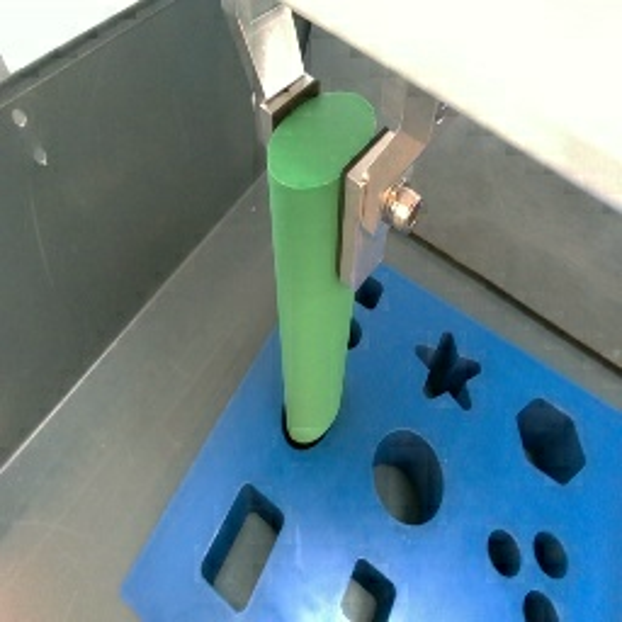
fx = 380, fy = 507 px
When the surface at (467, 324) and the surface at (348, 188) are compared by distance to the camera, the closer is the surface at (348, 188).
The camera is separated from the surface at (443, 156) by 35.5 centimetres.
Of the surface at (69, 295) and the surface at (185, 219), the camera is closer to the surface at (69, 295).
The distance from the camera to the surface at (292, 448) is 23.1 centimetres.
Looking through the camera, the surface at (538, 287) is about 33.7 centimetres away.
